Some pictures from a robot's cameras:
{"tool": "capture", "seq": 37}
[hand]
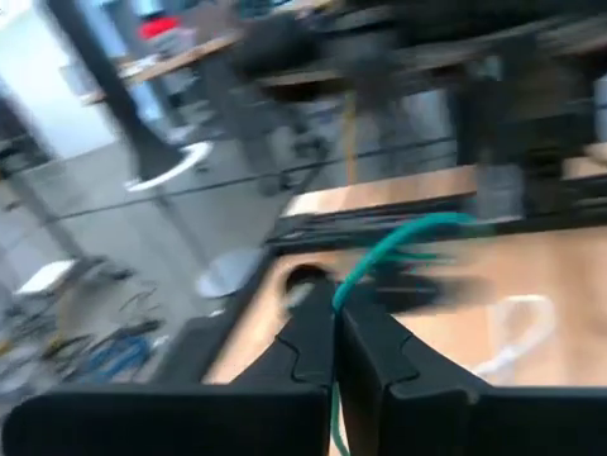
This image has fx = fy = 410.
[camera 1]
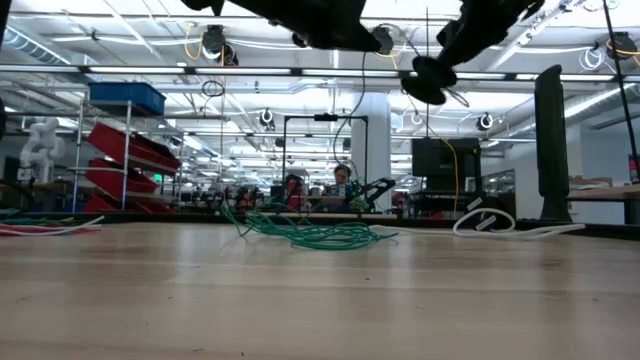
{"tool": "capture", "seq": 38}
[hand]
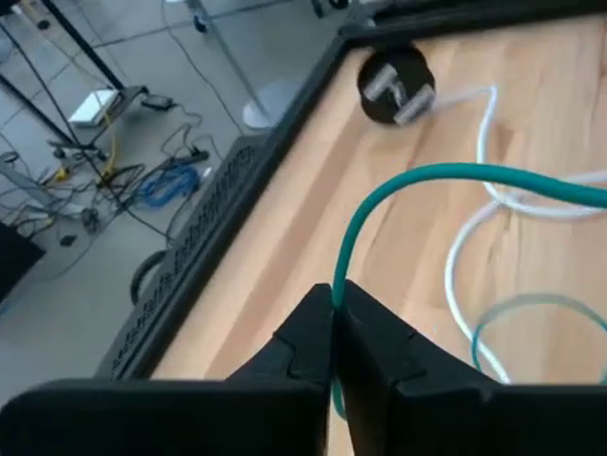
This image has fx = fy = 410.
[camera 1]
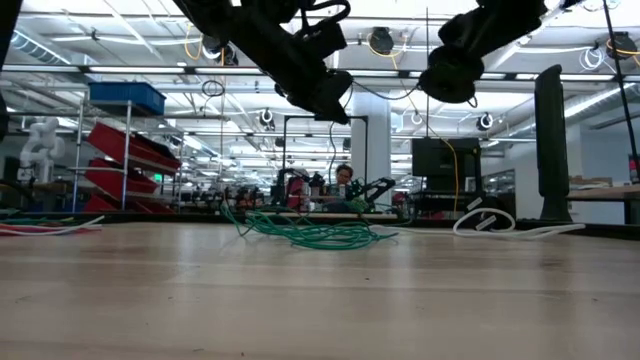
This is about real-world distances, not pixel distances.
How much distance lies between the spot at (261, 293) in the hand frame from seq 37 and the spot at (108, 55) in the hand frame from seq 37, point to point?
4.5 feet

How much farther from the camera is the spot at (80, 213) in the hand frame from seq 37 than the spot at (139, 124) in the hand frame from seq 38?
4.3 feet

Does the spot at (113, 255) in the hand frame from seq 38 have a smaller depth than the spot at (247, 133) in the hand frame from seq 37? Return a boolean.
True

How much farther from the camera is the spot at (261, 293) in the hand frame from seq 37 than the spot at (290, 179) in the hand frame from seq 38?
0.5 feet

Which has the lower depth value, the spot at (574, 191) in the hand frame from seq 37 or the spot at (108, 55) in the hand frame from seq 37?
The spot at (574, 191) in the hand frame from seq 37

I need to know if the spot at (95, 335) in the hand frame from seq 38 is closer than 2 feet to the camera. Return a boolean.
False

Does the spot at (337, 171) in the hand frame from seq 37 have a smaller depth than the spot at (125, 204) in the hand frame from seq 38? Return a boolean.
False

